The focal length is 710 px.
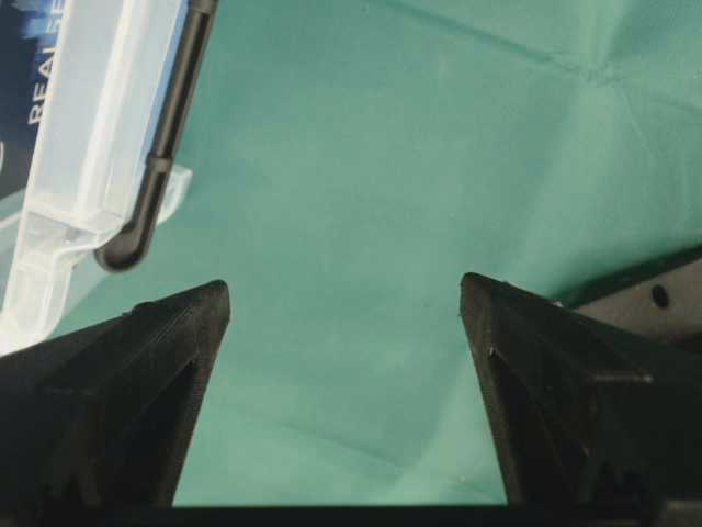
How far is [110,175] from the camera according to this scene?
0.571ft

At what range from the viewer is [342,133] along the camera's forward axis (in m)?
0.304

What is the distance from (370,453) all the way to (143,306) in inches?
10.13

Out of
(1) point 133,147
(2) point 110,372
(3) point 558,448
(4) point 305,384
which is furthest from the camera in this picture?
(4) point 305,384

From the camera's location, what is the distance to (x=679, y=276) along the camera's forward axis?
0.316 metres

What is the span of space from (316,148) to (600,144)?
0.119m

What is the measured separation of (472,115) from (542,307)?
0.184 meters

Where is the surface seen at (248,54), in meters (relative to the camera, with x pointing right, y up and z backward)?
(-0.041, 0.090, -0.295)

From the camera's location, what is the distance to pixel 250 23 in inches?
11.40

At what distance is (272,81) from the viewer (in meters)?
0.298

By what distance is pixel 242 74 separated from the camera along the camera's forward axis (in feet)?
0.978

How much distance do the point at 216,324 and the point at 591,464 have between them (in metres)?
0.089

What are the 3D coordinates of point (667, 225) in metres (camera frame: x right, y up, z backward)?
(0.137, 0.020, -0.304)

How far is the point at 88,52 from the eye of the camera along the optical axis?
0.521ft

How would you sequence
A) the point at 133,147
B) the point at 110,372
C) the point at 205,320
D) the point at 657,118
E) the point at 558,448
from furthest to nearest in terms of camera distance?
1. the point at 657,118
2. the point at 133,147
3. the point at 205,320
4. the point at 558,448
5. the point at 110,372

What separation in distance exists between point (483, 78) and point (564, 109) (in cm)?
3.6

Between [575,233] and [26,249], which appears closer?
[26,249]

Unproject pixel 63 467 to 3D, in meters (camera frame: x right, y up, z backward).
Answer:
(-0.034, -0.024, -0.086)

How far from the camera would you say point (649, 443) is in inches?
3.16

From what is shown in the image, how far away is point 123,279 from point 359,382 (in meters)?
0.125

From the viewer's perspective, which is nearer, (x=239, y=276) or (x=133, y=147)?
(x=133, y=147)

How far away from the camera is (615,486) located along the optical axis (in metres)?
0.091

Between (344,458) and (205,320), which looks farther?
(344,458)
